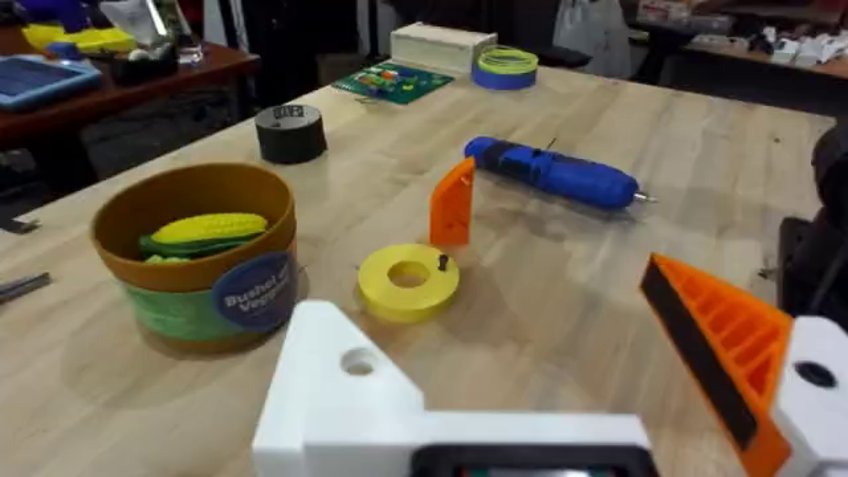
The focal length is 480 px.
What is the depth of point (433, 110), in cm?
76.9
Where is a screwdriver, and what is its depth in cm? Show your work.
Location: (573, 178)
Endpoints: (467, 146), (651, 201)
Size in pixels = √((651 - 467)² + (201 - 146)²) = 192 px
True size ≈ 22.3 cm
Distance from the camera = focal length · true size / size in pixels = 480 · 22.3 / 192 = 55.8 cm
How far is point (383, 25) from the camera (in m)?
2.39
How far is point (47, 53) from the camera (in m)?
1.25
